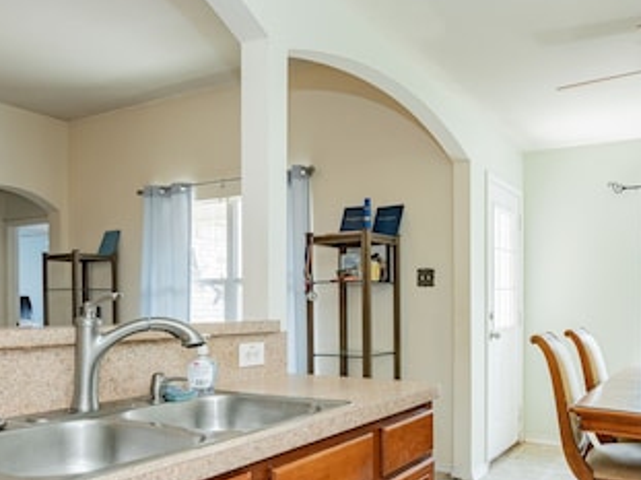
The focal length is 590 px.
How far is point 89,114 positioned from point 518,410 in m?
4.36

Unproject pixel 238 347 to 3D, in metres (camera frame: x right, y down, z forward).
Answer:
(-0.28, 0.37, 2.02)

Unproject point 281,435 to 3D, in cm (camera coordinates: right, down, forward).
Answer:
(-8, 41, 121)

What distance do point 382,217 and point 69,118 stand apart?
118 inches

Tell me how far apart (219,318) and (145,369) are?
111 inches

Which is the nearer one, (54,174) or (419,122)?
(419,122)

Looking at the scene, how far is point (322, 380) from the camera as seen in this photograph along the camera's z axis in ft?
6.69

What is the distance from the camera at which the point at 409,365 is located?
4.04 m

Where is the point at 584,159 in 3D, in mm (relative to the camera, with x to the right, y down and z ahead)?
(2167, -647, 4729)

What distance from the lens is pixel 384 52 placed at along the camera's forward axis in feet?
10.0

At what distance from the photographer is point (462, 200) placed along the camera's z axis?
152 inches

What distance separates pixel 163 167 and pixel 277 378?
3198 mm

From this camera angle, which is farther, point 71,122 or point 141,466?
point 71,122

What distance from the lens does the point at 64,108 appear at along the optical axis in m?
5.14

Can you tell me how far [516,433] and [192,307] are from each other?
2786 mm

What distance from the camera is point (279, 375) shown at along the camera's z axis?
6.92ft

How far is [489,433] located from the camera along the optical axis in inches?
156

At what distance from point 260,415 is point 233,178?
305 cm

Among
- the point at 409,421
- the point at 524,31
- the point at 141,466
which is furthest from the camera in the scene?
the point at 524,31

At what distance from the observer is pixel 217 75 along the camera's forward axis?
169 inches

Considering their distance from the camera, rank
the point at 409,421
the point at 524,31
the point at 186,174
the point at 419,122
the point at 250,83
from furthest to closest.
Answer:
the point at 186,174 → the point at 419,122 → the point at 524,31 → the point at 250,83 → the point at 409,421

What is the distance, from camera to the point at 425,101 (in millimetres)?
3360

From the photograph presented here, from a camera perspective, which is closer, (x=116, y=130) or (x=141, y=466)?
(x=141, y=466)
